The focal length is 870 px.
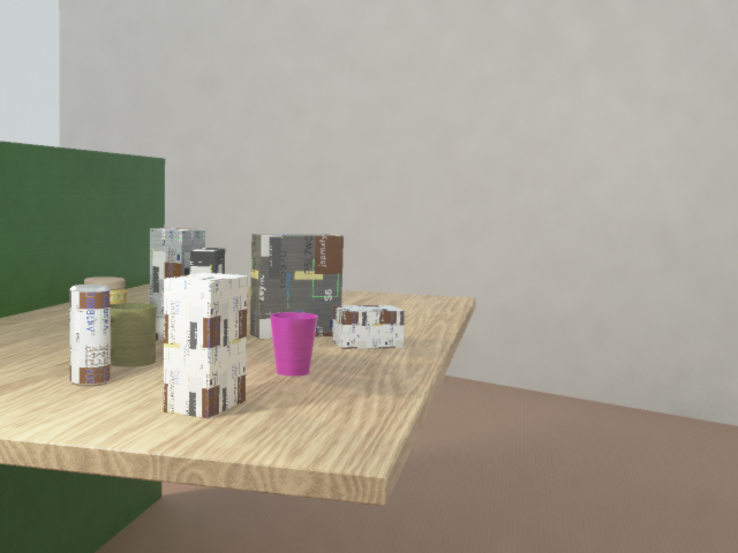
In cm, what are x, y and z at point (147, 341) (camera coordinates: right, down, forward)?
(-33.6, 9.9, 129.7)

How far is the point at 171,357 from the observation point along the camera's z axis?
1024mm

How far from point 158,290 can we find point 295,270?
0.822 feet

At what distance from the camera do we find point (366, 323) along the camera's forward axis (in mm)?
1507

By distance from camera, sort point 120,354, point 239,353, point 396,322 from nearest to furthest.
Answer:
point 239,353 → point 120,354 → point 396,322

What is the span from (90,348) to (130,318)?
14.3 cm

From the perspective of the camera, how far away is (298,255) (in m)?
1.582

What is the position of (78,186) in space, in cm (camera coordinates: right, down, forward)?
(-67.4, -21.0, 198.1)

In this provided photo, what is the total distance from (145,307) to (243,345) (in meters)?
0.323

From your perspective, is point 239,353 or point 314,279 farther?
point 314,279

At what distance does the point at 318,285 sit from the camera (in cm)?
160.6

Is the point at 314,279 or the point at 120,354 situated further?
the point at 314,279

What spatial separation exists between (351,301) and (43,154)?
802 mm

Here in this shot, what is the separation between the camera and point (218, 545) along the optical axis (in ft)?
7.307

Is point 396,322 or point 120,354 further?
point 396,322

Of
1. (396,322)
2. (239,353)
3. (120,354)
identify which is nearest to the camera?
(239,353)

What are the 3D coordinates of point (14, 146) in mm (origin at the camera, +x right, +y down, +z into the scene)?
(-717, -263, 1717)

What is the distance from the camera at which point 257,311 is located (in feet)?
5.156

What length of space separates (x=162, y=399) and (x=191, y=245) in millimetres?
461

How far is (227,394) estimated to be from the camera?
3.464 ft

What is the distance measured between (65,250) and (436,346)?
91.0cm

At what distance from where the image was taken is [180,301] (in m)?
1.013

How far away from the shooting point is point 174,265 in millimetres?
1488
